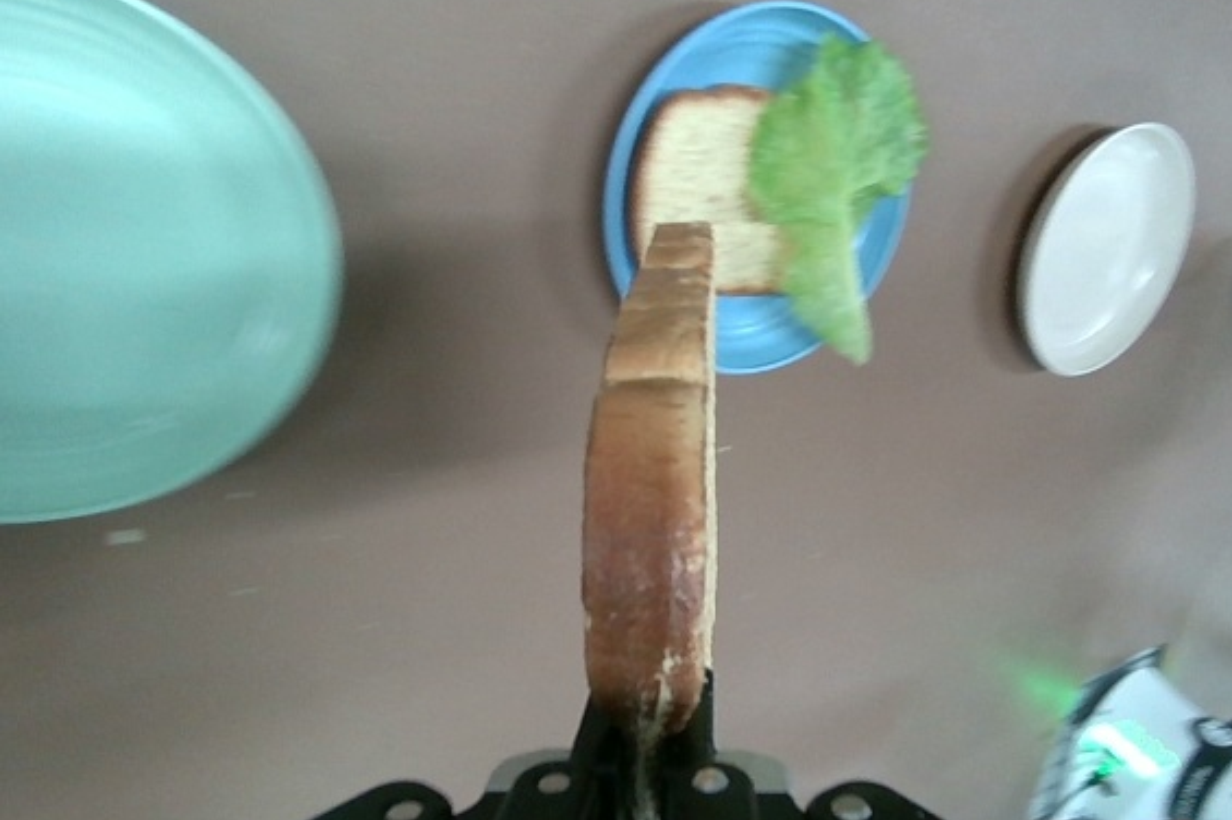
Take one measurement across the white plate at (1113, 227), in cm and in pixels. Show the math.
Real size ≈ 20.0 cm
Edges: (1046, 365), (1165, 127)
Size in the image = √((1165 - 1046)² + (365 - 127)²) = 266 px
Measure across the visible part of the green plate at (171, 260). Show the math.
Real size ≈ 18.2 cm
Edges: (171, 18), (171, 489)
Size in the image = 489 - 18 = 471 px
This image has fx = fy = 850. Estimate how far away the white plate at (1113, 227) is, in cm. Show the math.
Distance = focal length · real size / size in the image = 850 · 20.0 / 266 = 63.9 cm
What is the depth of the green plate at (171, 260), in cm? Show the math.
Distance = focal length · real size / size in the image = 850 · 18.2 / 471 = 32.8 cm
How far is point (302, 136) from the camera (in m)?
0.342
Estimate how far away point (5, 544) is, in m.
0.339
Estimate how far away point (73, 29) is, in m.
0.282
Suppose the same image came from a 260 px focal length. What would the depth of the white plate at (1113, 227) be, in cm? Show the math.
Distance = focal length · real size / size in the image = 260 · 20.0 / 266 = 19.5 cm
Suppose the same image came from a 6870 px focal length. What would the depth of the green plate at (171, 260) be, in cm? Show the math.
Distance = focal length · real size / size in the image = 6870 · 18.2 / 471 = 265.5 cm
